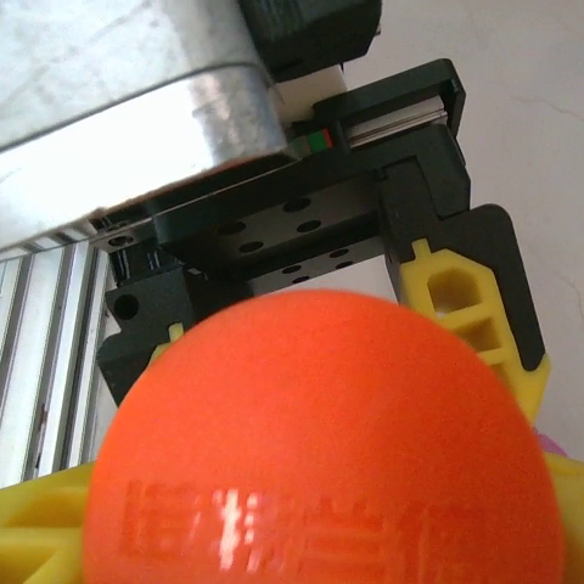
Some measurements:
which direction should the robot hand go, and how much, to face the orange cap at <319, 438> straight on
[m] -> 0.003 meters to the left; 0.037 meters up
